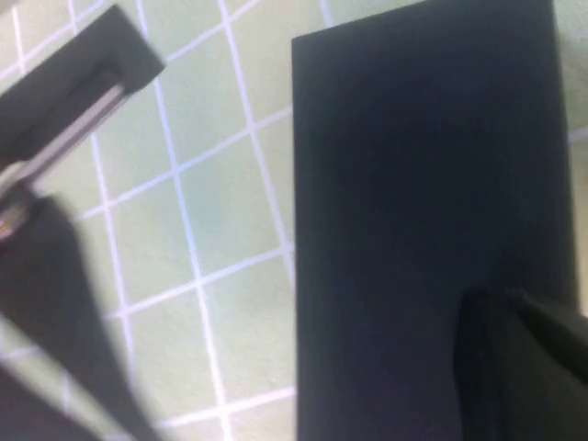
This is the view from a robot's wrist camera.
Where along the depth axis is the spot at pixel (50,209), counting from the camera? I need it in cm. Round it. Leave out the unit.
13
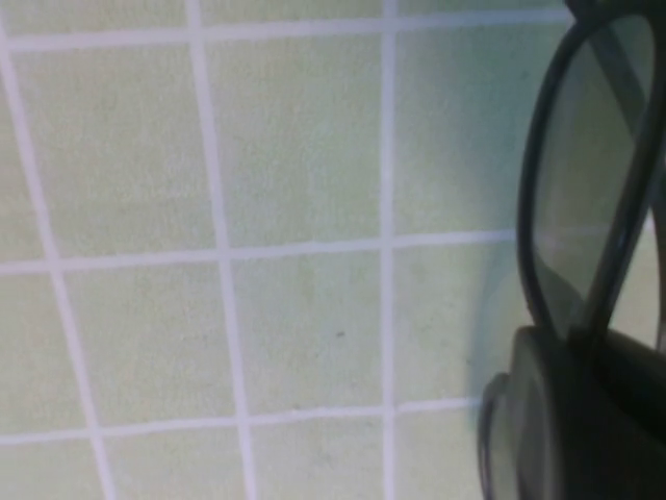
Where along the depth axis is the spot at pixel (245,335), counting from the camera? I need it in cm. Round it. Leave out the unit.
16
